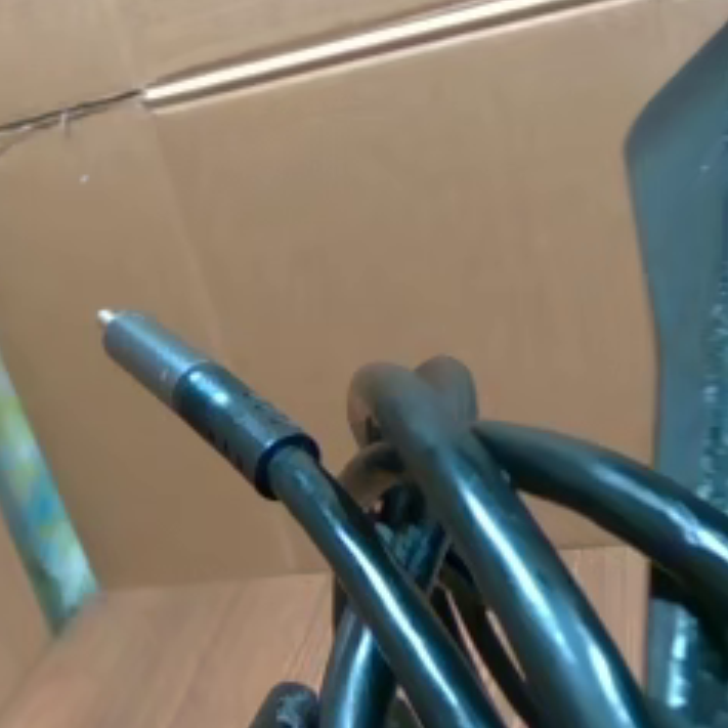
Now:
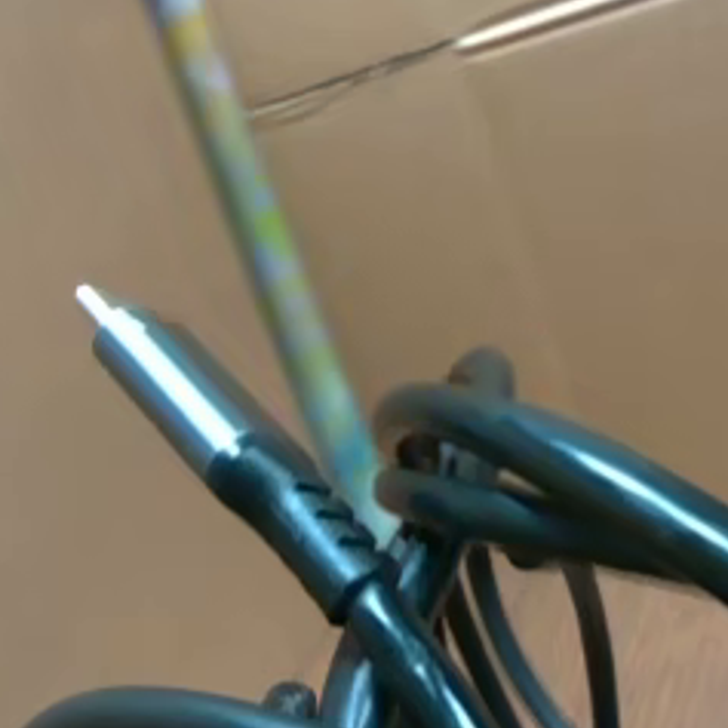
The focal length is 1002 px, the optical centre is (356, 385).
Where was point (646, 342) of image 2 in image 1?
[329, 390]
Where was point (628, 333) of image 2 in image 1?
[312, 381]
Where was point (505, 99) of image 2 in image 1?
[192, 152]
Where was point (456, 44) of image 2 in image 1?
[142, 95]
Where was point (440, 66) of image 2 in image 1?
[127, 115]
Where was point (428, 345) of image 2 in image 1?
[118, 393]
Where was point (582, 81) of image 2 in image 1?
[265, 139]
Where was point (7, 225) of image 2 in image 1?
out of view
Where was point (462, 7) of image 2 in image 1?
[148, 59]
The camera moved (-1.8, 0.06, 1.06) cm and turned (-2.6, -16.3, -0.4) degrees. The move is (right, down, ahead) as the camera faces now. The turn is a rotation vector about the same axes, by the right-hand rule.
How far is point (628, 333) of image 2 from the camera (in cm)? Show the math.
Match in image 1: (312, 381)
Lens distortion: small
Without the rotation = (312, 381) rotated by (2.6, 16.3, 0.4) degrees = (602, 335)
Disparity in x = 602 - 628 = -26 px
Pixels from centre = 602 - 356 = 246 px
Depth = (focal length * move right - pixels from centre * move ahead) / disparity = (1002 * (-1.8) - 246 * 1.06) / (-26) = (-1803.6 - 260.76) / (-26) = -2064.36 / (-26) = 79.4 cm
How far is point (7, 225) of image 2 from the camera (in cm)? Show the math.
Match in image 1: out of view, so can't triangulate
Depth ~ 66.8 cm
